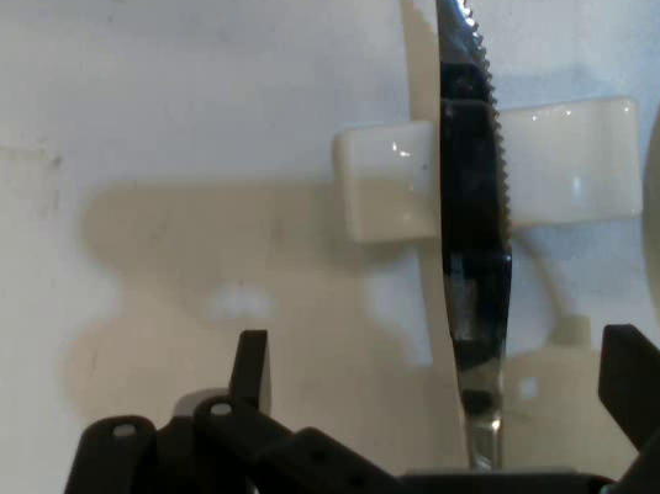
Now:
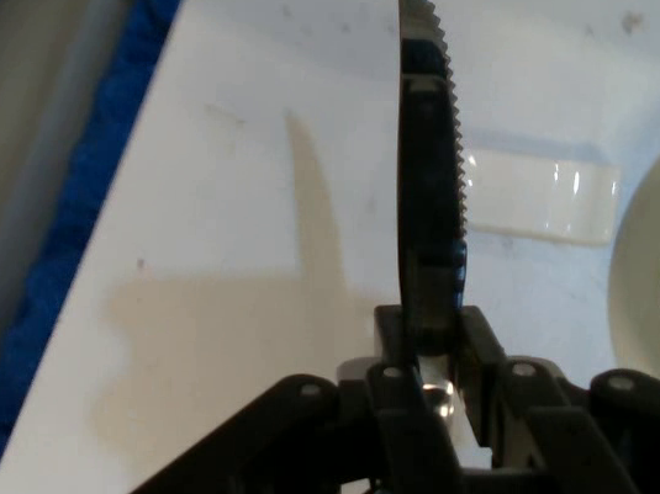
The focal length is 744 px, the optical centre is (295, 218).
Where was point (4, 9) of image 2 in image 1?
out of view
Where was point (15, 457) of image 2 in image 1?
out of view
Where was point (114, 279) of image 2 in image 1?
out of view
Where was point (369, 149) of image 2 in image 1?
[255, 154]
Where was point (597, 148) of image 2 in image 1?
[586, 69]
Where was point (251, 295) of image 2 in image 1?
[145, 406]
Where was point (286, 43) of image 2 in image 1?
[89, 24]
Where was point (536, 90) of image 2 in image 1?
[474, 4]
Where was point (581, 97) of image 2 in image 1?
out of view
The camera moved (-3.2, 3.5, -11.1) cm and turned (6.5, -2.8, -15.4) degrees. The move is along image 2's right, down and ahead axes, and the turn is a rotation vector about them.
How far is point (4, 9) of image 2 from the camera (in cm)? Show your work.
Same point in image 1: out of view, so can't triangulate
Estimated depth ≈ 43.7 cm
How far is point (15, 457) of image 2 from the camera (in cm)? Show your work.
Same point in image 1: out of view, so can't triangulate
Estimated depth ≈ 34.7 cm
